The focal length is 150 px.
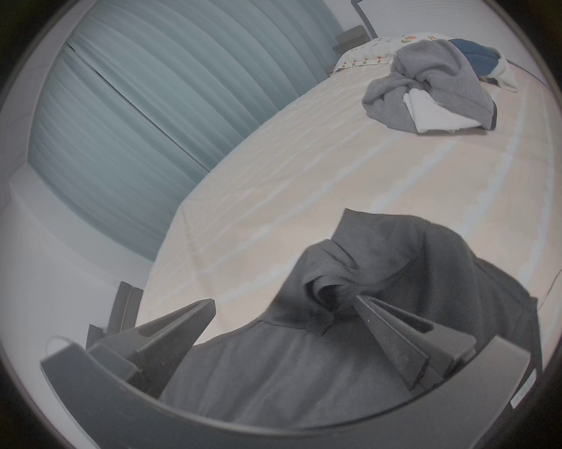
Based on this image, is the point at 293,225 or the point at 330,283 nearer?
the point at 330,283

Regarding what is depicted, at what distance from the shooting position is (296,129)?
41.8 centimetres

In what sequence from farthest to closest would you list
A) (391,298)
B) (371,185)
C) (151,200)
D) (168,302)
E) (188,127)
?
(151,200)
(188,127)
(168,302)
(371,185)
(391,298)

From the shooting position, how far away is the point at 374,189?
0.521ft

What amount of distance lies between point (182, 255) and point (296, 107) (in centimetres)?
77.3

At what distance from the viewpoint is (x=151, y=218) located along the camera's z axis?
1410mm

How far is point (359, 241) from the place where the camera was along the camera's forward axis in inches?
4.93

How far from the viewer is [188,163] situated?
112.4 cm

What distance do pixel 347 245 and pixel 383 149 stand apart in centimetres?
16.1

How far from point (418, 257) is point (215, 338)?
0.24 metres

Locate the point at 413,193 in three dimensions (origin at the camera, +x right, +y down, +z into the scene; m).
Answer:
(0.139, -0.033, 0.126)

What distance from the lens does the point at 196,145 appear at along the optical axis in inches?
41.10

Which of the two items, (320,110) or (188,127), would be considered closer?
(320,110)

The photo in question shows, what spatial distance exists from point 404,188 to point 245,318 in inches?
9.35

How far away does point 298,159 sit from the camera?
30.2 cm

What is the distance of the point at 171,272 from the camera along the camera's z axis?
0.42 m

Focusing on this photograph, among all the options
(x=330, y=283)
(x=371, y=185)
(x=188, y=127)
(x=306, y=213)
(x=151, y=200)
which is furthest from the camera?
(x=151, y=200)

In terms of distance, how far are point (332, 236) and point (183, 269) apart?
38.8cm

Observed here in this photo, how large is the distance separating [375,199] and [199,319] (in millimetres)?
190

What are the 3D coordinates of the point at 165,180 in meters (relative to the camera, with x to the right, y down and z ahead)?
(-1.053, -0.405, 1.147)

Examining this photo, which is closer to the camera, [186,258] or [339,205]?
[339,205]

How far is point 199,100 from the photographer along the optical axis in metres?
0.83

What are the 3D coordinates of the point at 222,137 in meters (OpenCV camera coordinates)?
(-0.468, -0.696, 1.070)
